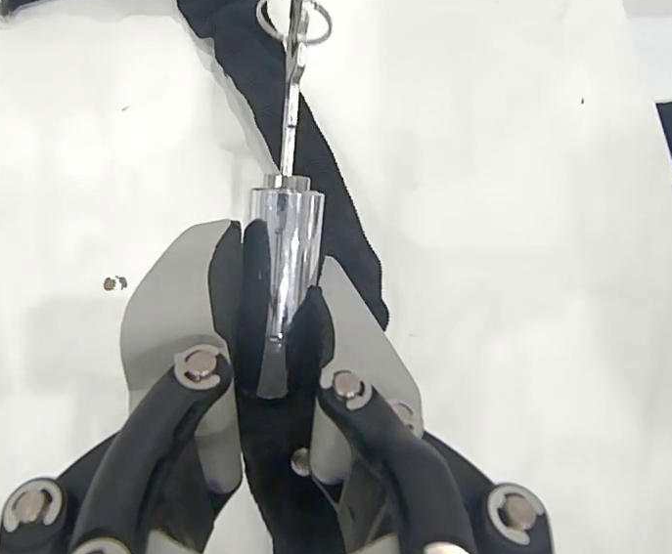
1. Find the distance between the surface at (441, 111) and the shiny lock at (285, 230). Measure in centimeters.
About 15.9 cm apart.
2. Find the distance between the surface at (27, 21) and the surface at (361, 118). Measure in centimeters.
About 15.5 cm apart.
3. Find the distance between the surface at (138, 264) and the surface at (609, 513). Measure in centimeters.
About 24.2 cm apart.
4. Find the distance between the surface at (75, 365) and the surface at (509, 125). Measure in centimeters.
About 22.9 cm apart.
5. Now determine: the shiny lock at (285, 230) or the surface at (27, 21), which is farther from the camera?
It's the surface at (27, 21).
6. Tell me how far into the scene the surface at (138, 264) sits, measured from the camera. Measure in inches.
It's about 7.2 in away.
